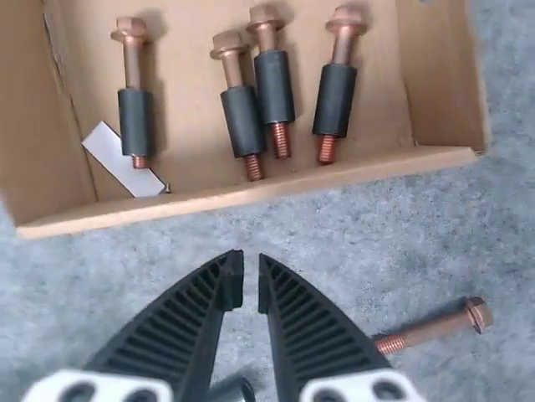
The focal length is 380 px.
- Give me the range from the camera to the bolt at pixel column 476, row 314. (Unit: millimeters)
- 202 mm
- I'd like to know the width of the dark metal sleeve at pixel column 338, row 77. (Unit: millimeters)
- 17 mm
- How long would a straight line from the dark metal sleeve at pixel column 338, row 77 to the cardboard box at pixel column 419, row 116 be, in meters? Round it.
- 0.05 m
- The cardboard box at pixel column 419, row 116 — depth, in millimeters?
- 192 mm
